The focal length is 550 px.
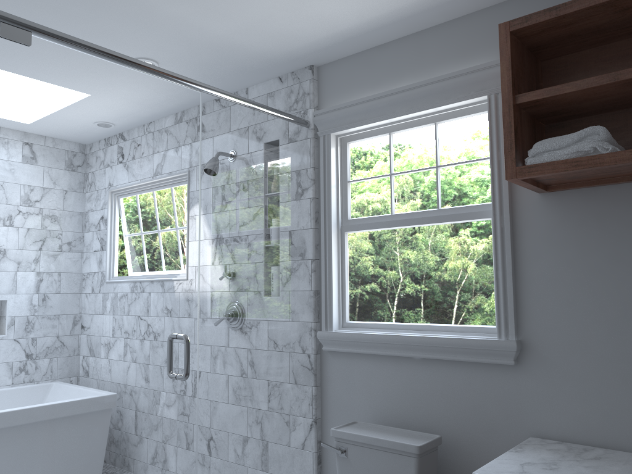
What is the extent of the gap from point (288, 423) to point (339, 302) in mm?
2689

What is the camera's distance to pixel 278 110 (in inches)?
108

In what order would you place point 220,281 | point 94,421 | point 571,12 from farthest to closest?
point 220,281 > point 94,421 > point 571,12

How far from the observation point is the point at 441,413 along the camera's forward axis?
237 centimetres

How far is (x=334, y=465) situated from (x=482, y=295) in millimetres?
12036

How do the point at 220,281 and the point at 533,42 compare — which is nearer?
the point at 533,42

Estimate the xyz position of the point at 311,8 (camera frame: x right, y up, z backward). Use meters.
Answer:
(-0.02, 0.99, -2.37)

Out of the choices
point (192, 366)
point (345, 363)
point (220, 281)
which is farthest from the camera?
point (220, 281)

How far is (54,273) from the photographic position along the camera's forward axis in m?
5.77

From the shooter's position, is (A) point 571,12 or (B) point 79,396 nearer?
(A) point 571,12

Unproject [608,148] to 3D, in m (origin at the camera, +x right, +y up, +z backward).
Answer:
(0.91, 0.28, -1.71)

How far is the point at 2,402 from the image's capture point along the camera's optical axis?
4867 mm

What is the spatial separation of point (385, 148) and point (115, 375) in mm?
12195

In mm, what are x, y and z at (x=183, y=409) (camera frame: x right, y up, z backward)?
(-1188, -1548, -4912)

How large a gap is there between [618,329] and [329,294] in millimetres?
1308

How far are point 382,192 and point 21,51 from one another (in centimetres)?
1134

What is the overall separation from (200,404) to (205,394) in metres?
0.09

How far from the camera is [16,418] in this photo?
4250 millimetres

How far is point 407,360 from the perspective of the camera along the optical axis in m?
2.50

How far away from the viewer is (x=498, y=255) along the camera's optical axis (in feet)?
7.34

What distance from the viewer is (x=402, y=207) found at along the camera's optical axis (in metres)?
15.4

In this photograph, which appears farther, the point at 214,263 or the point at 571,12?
the point at 214,263

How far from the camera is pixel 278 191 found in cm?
642
